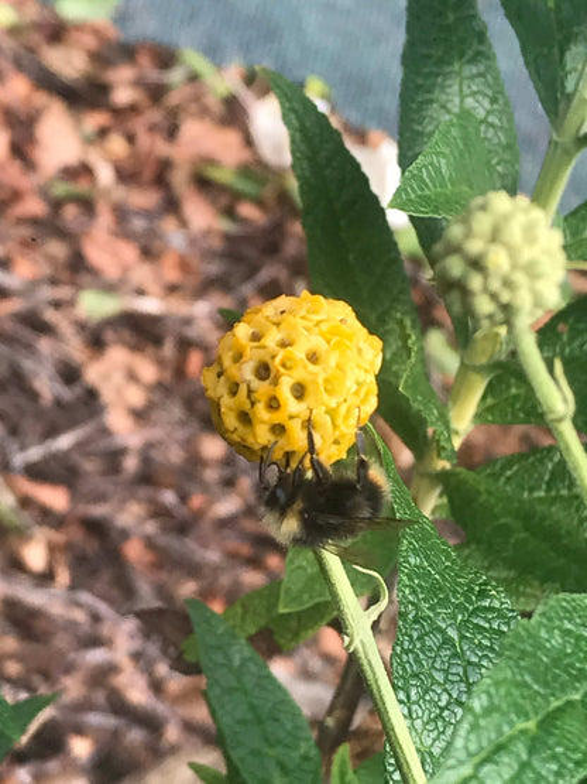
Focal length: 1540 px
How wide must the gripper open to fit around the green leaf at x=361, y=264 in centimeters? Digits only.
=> 1.2
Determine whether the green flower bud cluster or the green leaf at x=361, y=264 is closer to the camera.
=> green flower bud cluster
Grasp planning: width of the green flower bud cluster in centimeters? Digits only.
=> 1.4
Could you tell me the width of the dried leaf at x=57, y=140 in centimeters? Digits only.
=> 1.3
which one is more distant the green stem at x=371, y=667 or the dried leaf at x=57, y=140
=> dried leaf
